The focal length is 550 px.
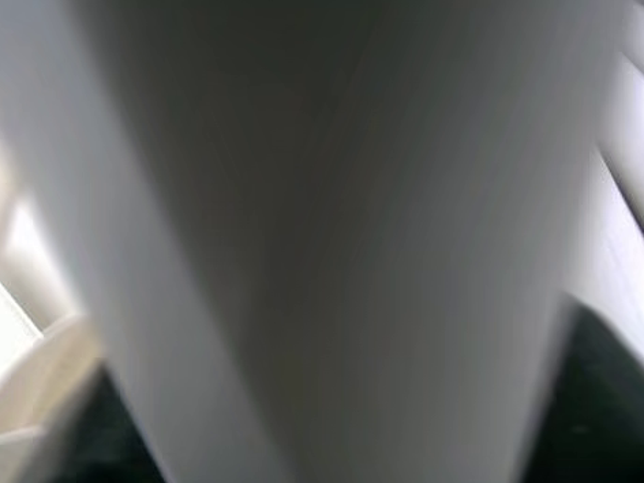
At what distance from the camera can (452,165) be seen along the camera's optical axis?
6.5 centimetres

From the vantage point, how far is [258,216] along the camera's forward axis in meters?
0.060

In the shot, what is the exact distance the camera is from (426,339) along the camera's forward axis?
2.57 inches

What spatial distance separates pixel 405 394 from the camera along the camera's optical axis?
0.065m

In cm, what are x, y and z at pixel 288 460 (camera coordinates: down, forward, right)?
(2.6, 6.5, -0.4)

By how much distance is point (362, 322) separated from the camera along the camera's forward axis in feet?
0.207

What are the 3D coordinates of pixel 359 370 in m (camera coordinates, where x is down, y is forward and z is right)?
(0.015, 0.064, 0.004)

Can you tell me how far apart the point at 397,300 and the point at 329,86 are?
25 millimetres

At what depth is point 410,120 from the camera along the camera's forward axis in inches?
2.43

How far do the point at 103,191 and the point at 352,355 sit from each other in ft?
0.115

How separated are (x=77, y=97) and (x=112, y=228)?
0.051 ft

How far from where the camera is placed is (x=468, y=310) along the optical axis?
0.067m

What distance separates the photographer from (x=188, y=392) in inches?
2.56

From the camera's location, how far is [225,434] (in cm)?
6.6

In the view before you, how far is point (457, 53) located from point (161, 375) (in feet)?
0.168

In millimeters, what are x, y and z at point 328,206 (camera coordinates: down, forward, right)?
(-4, 60, 1)

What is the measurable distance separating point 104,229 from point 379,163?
3.4 centimetres

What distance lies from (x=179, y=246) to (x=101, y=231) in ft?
0.037
